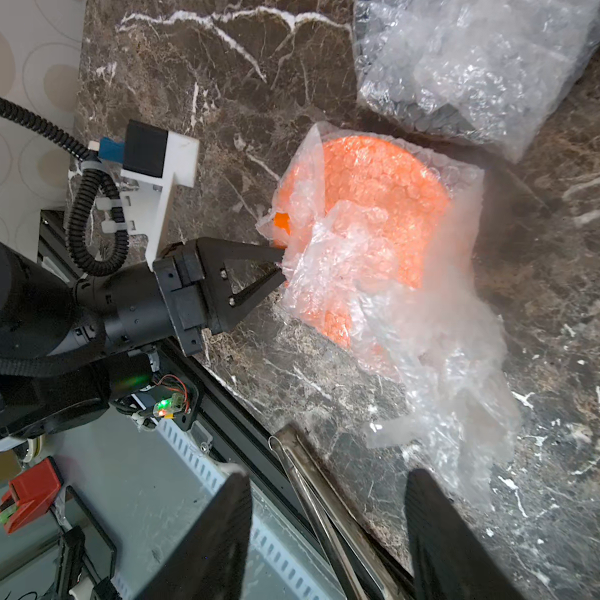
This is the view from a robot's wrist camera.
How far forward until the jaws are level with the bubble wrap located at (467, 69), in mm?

166 millimetres.

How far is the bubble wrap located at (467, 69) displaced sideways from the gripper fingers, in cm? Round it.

Right by 8 centimetres.

